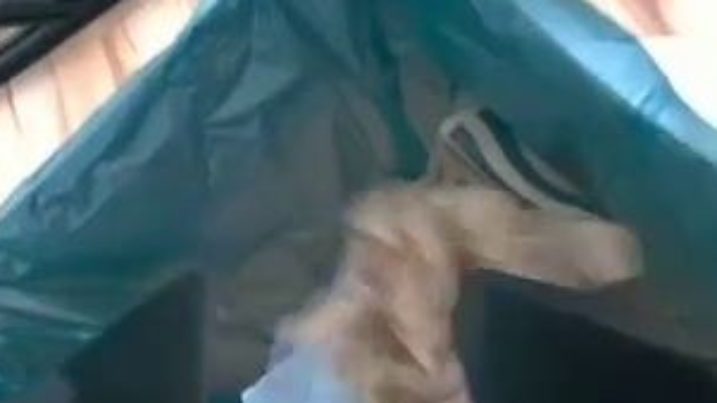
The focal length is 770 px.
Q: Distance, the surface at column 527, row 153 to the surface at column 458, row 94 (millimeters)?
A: A straight line from the surface at column 527, row 153 to the surface at column 458, row 94 would be 31 mm long.
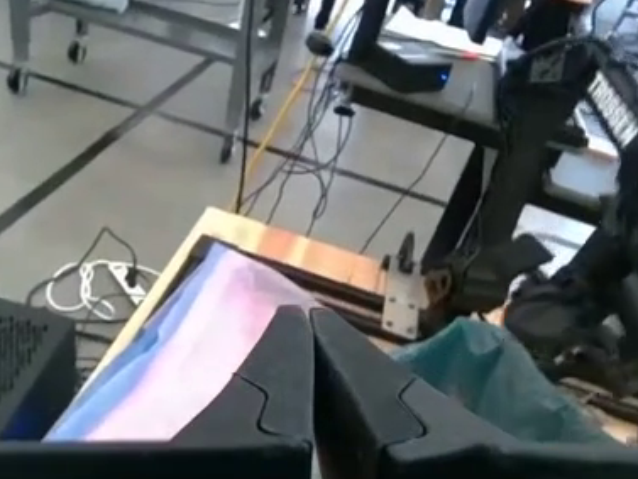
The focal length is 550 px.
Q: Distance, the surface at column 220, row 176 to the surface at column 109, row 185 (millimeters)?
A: A straight line from the surface at column 220, row 176 to the surface at column 109, row 185 would be 535 mm long.
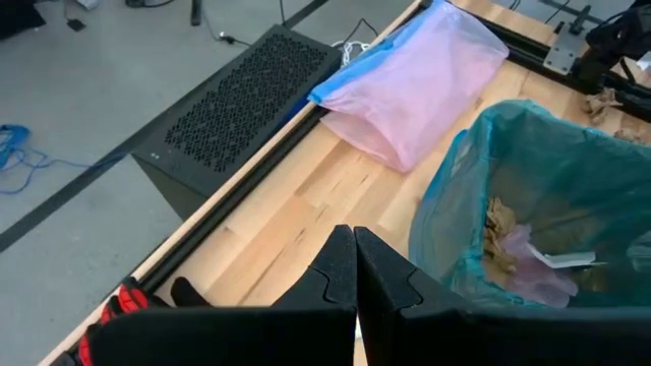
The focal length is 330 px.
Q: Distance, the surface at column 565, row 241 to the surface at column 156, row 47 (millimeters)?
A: A straight line from the surface at column 565, row 241 to the surface at column 156, row 47 would be 2088 mm long.
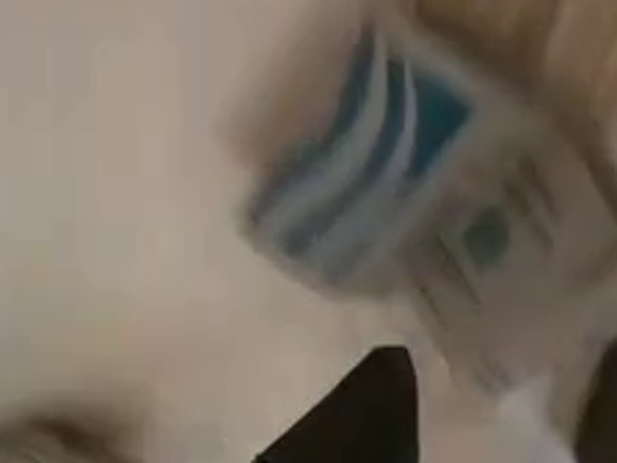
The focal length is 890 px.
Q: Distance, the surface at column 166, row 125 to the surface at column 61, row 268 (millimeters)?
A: A straight line from the surface at column 166, row 125 to the surface at column 61, row 268 would be 46 mm long.
